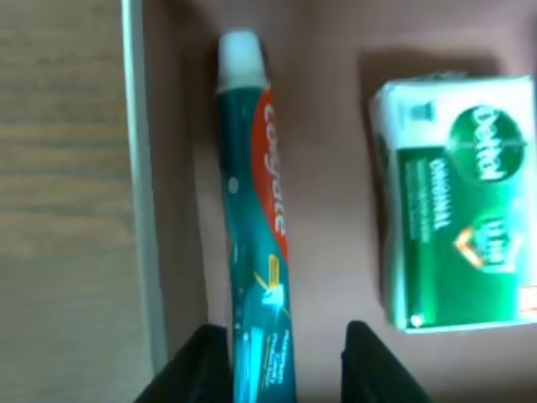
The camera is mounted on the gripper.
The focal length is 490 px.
### The green soap box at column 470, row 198, left of the hand or right of it?
right

### Please estimate how far the green soap box lies ahead of the gripper tips along its pointing axis.
7.0 cm

